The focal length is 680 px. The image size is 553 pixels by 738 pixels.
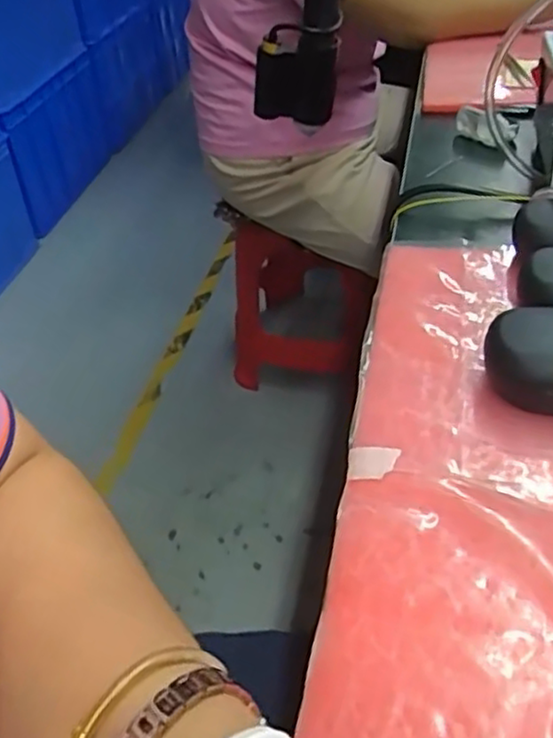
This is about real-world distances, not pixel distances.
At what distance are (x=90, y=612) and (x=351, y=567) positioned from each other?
0.102 metres

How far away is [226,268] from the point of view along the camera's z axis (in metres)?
1.821

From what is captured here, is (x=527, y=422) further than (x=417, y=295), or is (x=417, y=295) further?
(x=417, y=295)

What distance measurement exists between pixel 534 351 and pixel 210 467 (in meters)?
1.105

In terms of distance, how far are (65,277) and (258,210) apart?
1320 mm

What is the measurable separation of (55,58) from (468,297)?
1.758 metres

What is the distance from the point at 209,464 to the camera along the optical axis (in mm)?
1385

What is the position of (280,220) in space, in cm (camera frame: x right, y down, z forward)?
(0.6, -24.0, 108.6)

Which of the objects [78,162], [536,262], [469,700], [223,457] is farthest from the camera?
[78,162]

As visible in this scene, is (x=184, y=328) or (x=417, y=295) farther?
(x=184, y=328)

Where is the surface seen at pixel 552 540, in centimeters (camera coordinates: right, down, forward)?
(11.4, 7.0, 28.6)

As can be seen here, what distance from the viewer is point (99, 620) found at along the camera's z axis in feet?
0.820

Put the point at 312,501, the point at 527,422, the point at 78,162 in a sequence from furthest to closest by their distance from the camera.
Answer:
the point at 78,162 > the point at 312,501 > the point at 527,422

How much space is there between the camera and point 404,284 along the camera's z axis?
421 millimetres

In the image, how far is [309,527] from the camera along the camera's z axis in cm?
114.2

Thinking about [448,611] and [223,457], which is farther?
[223,457]

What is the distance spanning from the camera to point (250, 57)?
0.930m

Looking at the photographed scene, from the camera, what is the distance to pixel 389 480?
1.037 ft

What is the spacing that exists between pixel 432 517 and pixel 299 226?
0.822 m

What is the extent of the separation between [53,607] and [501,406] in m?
0.218

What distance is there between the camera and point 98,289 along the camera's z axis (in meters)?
2.268

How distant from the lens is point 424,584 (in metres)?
0.277

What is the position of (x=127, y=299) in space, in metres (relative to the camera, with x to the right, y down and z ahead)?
(-0.491, -0.233, 2.265)
